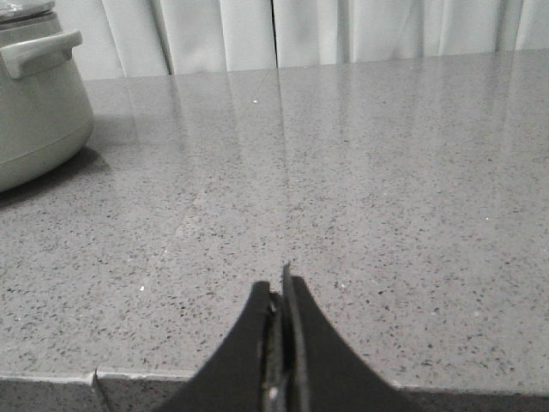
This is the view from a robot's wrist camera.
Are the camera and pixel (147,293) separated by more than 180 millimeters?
Yes.
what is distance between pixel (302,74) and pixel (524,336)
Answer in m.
~0.565 meters
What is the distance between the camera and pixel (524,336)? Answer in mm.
About 193 millimeters.
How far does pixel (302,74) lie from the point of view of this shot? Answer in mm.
Roughly 689 millimeters from the viewpoint.
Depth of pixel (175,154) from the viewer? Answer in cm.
That's 42.8 centimeters.
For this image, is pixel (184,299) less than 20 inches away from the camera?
Yes.
